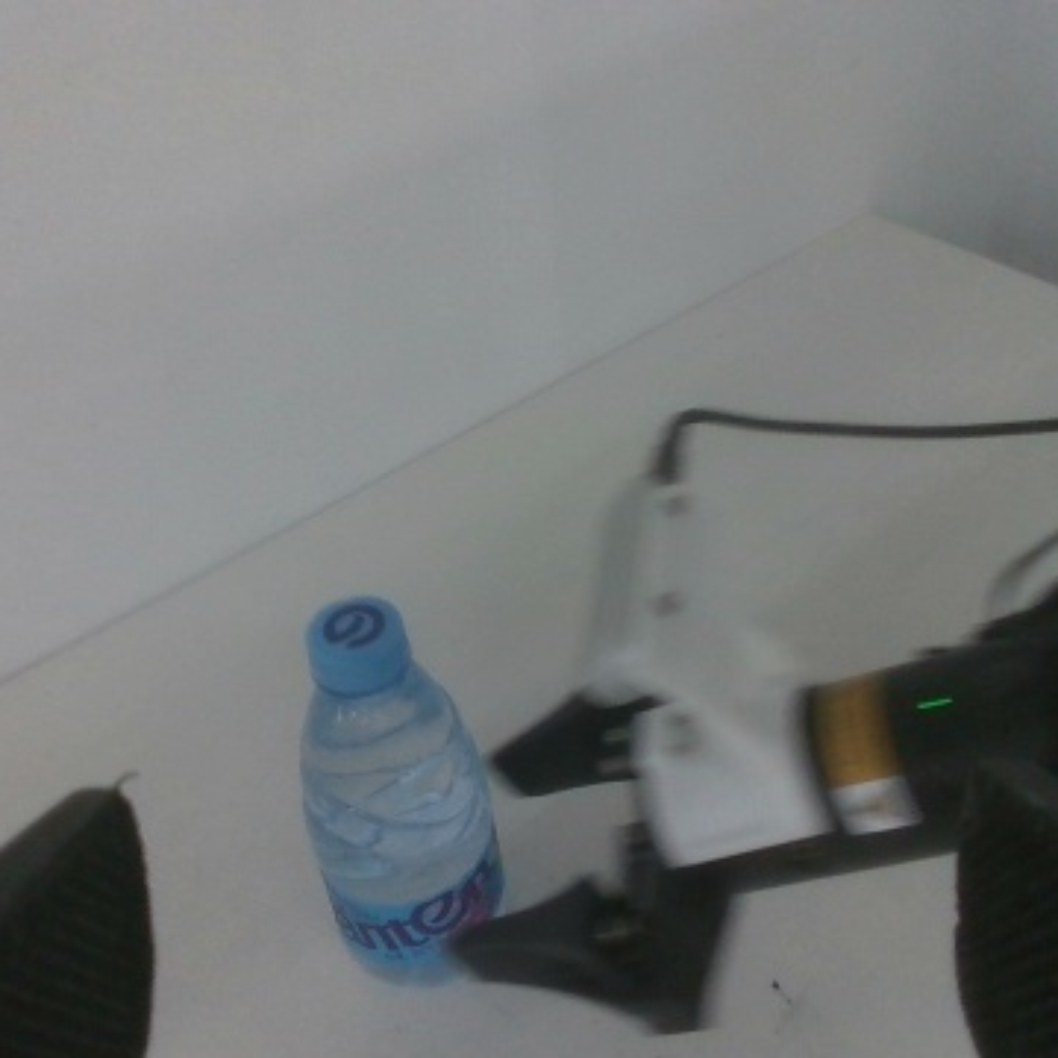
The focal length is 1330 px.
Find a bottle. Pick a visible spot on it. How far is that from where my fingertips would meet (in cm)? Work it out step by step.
Where the fingertips would meet: at (556, 876), depth ≈ 11.9 cm
Bottle: at (398, 809), depth ≈ 44.0 cm
Forward = object depth - fingertip depth = 44.0 - 11.9 = 32.1 cm
Right of the fingertips ≈ -4.2 cm
Down from the fingertips ≈ 6.1 cm
Distance = √(forward² + right² + down²) = √(32.1² + (-4.2)² + 6.1²) = 32.9 cm
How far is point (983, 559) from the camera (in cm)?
64.9
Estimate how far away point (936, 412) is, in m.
0.739
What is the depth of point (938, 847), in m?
0.373
